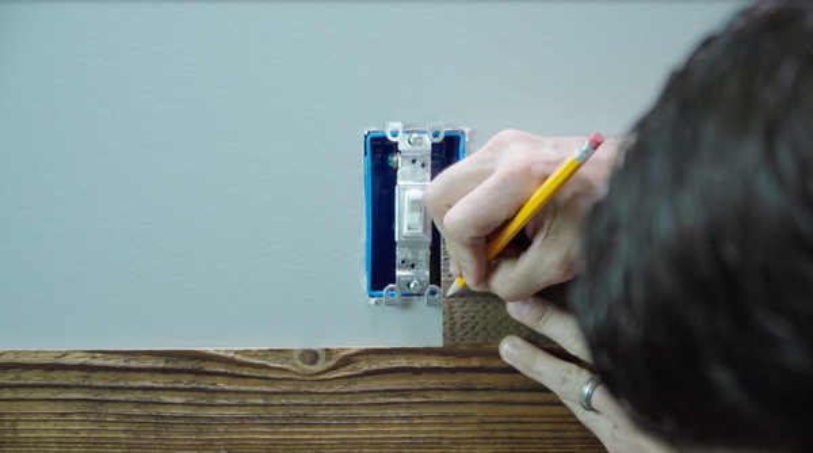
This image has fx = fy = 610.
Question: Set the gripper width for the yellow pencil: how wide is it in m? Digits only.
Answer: 0.007

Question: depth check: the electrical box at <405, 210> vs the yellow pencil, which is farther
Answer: electrical box

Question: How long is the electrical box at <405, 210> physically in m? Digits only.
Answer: 0.109

